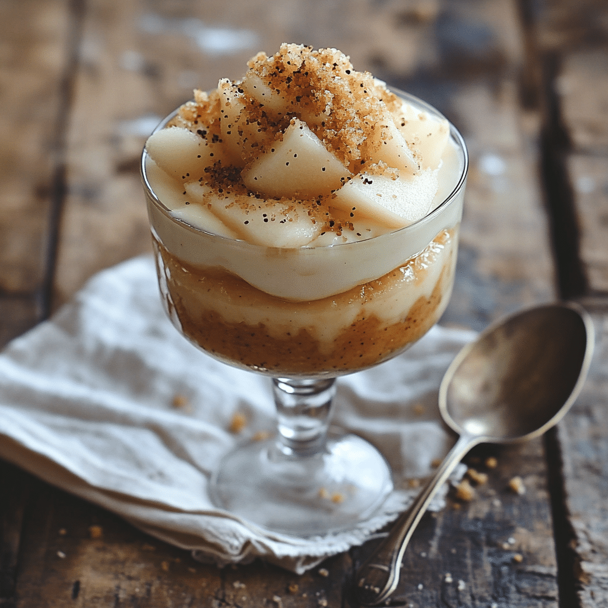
Check whether the layered dessert measures more than 41 mm from side to side. Answer yes or no.
Yes.

How long is the pear slice at 258,217, measured along its longest visible side? Answer in millimetres. Number only.
35

What is the maximum extent of the glass dessert cup? Answer in millimetres. Number only.
129

longest dimension the glass rim
Answer in millimetres. Number only.
87

What's the depth of the layered dessert in this frame? Answer in millimetres. Number only.
324

Give me the range from the camera to the glass dessert cup. Answer in millimetres. Number only.
345

